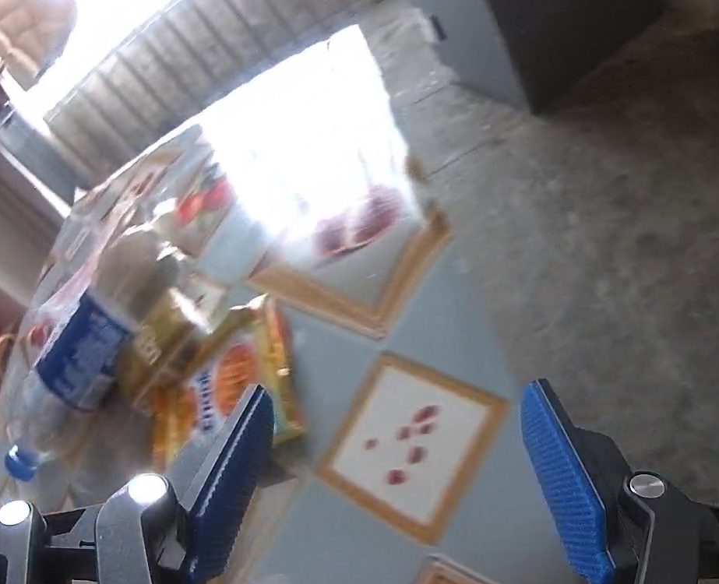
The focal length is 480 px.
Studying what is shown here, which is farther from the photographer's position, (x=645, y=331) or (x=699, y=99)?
(x=699, y=99)

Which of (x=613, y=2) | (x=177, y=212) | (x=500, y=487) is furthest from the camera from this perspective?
(x=613, y=2)

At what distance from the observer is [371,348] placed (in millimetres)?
225

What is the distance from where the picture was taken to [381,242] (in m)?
0.26

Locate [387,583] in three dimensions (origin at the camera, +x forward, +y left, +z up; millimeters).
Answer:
(155, -8, -109)

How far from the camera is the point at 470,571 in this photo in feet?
0.47

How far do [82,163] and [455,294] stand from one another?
8.910 feet

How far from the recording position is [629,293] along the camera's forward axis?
25.05 inches

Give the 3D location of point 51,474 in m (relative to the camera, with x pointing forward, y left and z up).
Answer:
(0.318, 0.258, -0.152)

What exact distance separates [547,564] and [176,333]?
235mm

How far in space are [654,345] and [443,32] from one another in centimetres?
84.2

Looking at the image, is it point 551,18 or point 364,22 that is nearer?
point 551,18

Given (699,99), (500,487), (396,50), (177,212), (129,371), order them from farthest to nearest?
(396,50) → (699,99) → (177,212) → (129,371) → (500,487)

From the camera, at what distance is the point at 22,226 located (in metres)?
1.24

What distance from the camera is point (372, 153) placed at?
32.0cm

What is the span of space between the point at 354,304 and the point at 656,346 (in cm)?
52.8

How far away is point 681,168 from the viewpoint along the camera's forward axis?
2.251 ft

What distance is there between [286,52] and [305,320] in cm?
220.5

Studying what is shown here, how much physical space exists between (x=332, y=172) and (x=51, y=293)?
1.472 feet

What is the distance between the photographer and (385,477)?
18.3 cm

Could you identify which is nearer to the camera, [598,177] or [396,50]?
[598,177]

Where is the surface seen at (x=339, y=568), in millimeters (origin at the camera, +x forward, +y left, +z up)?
(168, 10, -109)

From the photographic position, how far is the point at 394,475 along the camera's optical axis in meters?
0.18
